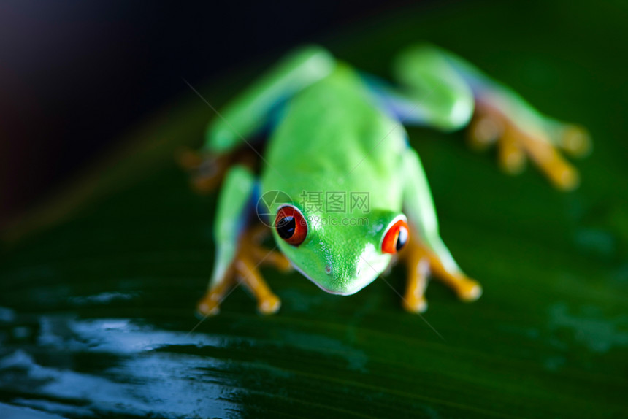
Operator: What width must the gripper clear to close on the red-eyed tree frog? I need it in centimeters.
Robot: 5.2
